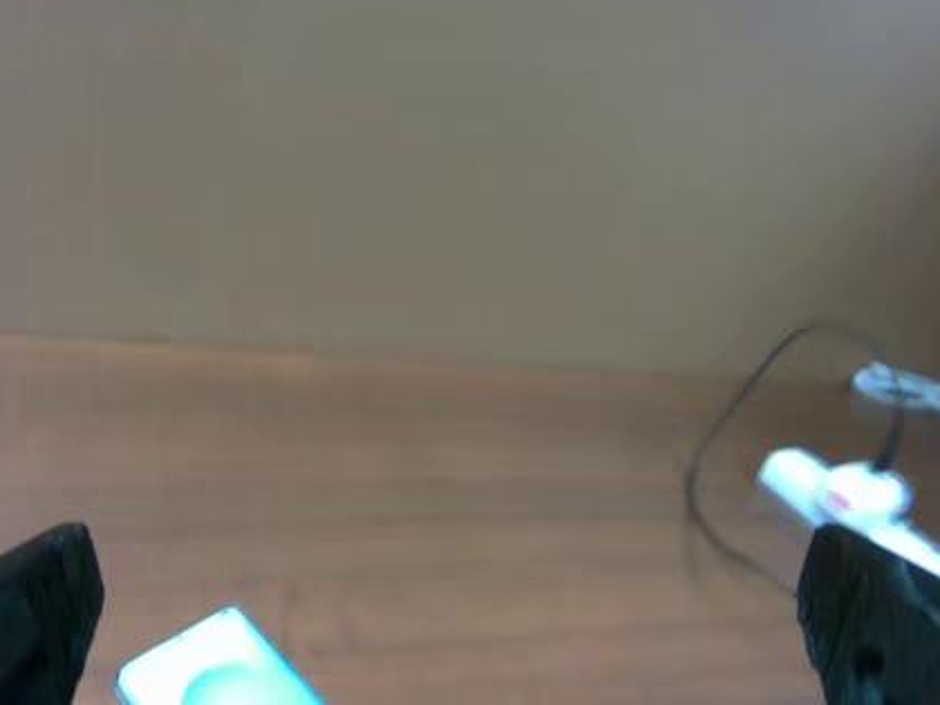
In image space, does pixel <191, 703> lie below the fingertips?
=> Yes.
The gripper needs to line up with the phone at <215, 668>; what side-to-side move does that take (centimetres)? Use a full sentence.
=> Lining my fingers up with the phone at <215, 668> takes a sideways move of 11.8 cm left.
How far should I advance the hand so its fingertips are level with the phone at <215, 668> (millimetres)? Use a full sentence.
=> The phone at <215, 668> lies ahead of the gripper tips, along the gripper axis, by 167 mm.
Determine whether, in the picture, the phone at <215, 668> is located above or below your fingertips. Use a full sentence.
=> In the picture, the phone at <215, 668> is below the fingertips.
